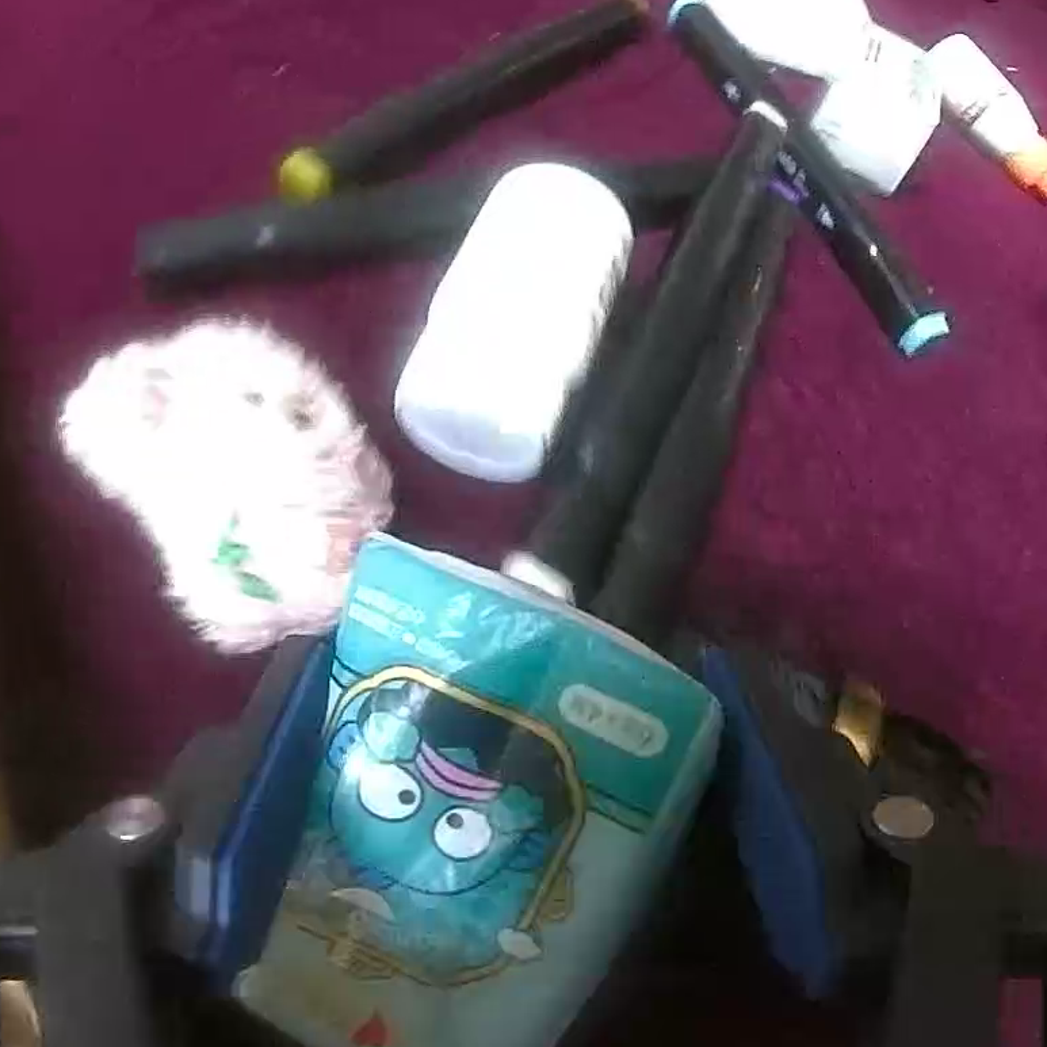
Suppose you tipped the photo onto its side so its top edge faced right. Which of the teal tissue pack at (482, 825) or the fuzzy pink pom-pom at (239, 459) would sit nearer the left edge?
the teal tissue pack
If the image is rotated 180 degrees, which side of the teal tissue pack at (482, 825) does the fuzzy pink pom-pom at (239, 459) end up on: left or right?
right
To set a sponge in the opposite half of the image from the fuzzy pink pom-pom at (239, 459), should the robot put it in the right or left half?
right
If depth is the z coordinate along the optical axis, pointing away from the lens, is the depth of the white bottle at (523, 310) lower than that of the teal tissue pack at (482, 825)?
no
